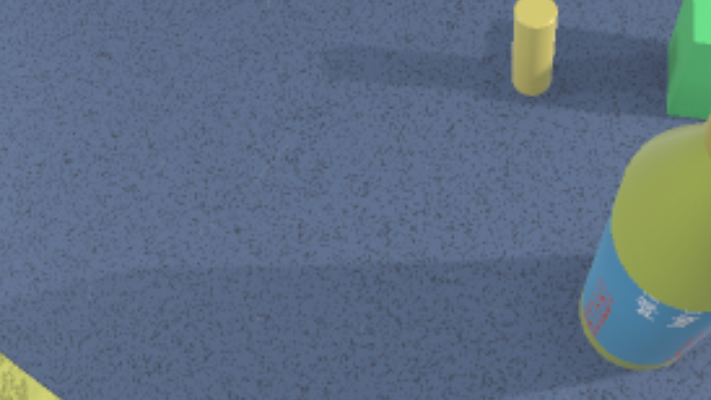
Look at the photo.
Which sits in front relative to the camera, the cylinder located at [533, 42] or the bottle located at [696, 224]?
the bottle
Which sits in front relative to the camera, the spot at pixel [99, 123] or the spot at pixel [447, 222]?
the spot at pixel [447, 222]
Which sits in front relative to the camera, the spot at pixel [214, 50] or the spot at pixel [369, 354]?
the spot at pixel [369, 354]
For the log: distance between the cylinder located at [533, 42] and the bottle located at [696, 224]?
~0.191 meters
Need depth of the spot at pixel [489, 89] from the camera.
~0.426 meters
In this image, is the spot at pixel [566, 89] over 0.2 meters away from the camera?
yep
